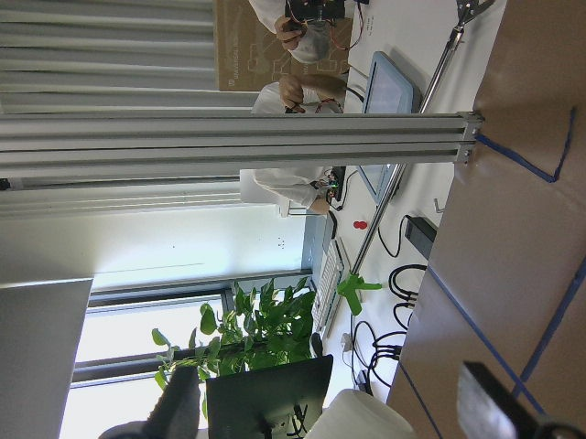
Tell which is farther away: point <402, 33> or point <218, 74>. point <218, 74>
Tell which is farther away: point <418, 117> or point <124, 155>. point <418, 117>
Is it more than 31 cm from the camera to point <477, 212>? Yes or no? yes
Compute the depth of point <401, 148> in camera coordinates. approx. 54.8 cm
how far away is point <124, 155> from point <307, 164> approx. 21.1 cm
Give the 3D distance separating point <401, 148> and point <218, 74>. approx. 251.6 cm
